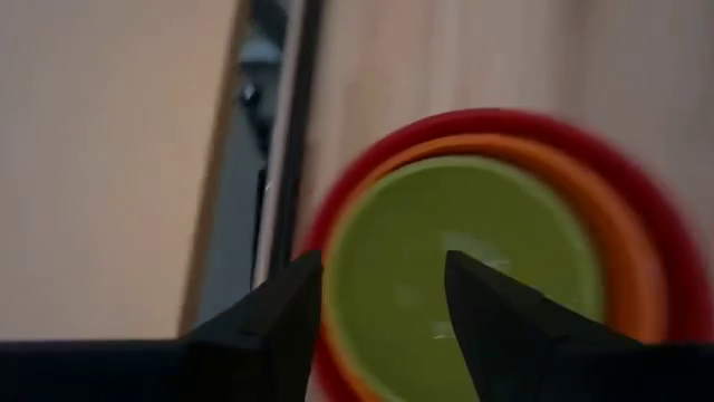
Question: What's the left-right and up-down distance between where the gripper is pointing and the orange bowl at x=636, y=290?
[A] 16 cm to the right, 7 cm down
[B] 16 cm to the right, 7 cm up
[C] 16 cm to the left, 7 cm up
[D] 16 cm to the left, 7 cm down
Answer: A

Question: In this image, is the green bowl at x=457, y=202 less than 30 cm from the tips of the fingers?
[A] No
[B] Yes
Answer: B

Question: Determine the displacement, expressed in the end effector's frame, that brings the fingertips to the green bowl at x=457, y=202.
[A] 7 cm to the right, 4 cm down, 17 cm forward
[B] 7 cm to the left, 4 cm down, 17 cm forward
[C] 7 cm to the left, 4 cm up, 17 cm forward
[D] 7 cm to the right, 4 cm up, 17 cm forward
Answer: A

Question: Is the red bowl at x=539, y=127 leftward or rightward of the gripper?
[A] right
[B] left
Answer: A

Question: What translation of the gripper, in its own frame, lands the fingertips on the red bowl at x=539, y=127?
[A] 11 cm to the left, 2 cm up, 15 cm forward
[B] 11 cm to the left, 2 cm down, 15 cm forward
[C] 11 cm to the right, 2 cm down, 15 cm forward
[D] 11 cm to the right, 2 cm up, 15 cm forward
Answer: D

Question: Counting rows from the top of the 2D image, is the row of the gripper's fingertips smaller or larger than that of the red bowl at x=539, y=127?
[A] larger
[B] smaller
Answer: A

